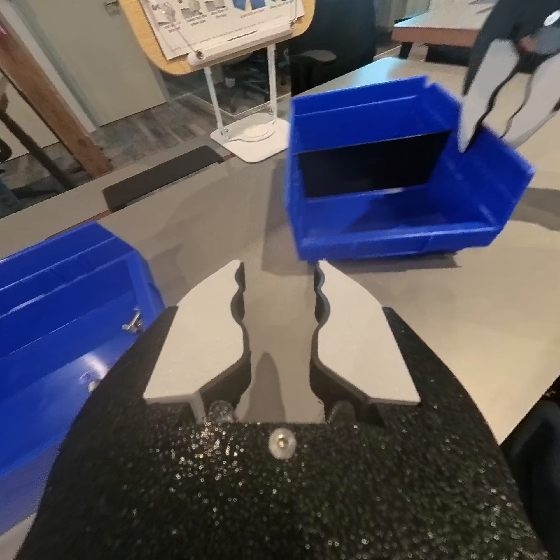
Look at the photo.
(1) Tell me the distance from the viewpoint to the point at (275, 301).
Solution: It's 285 mm away.
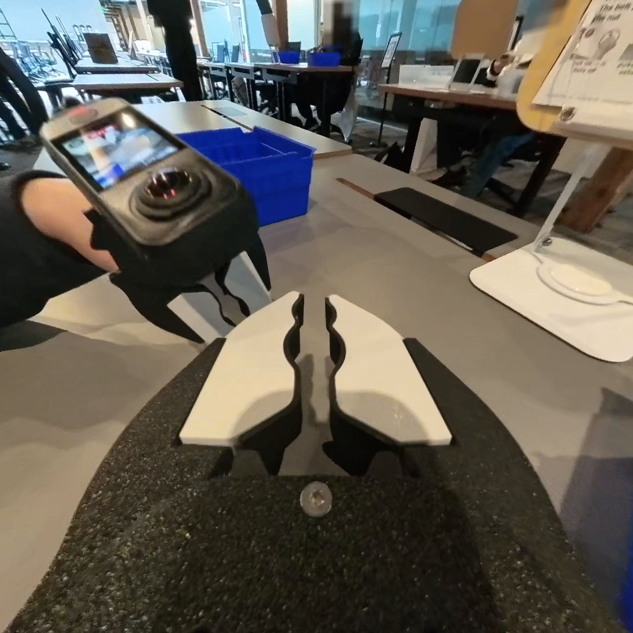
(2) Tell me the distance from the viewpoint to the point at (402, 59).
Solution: It's 4023 mm away.
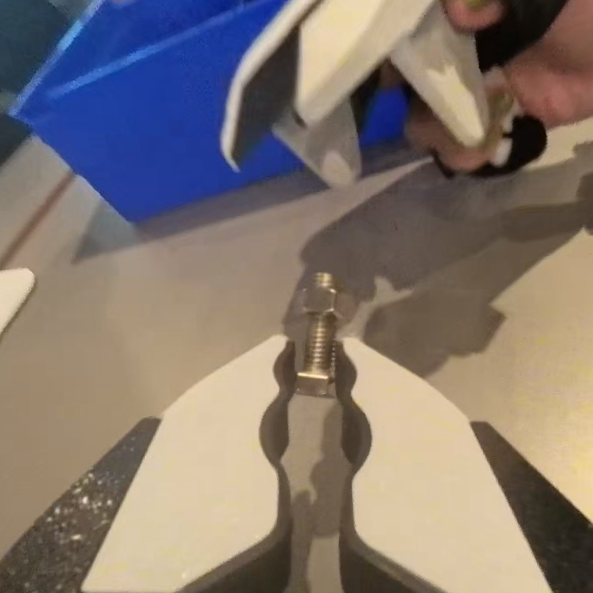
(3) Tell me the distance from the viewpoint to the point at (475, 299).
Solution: It's 220 mm away.
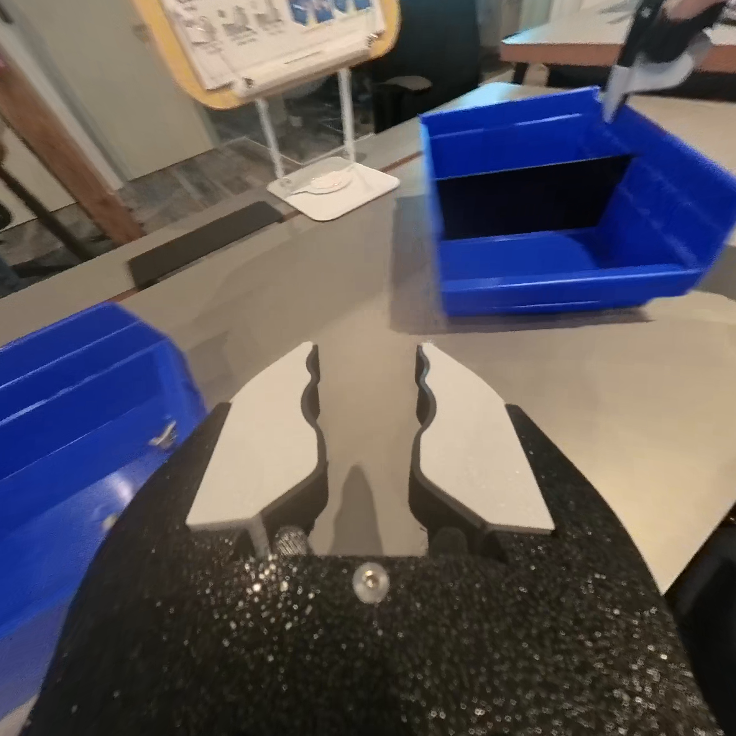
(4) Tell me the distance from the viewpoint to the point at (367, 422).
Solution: It's 264 mm away.
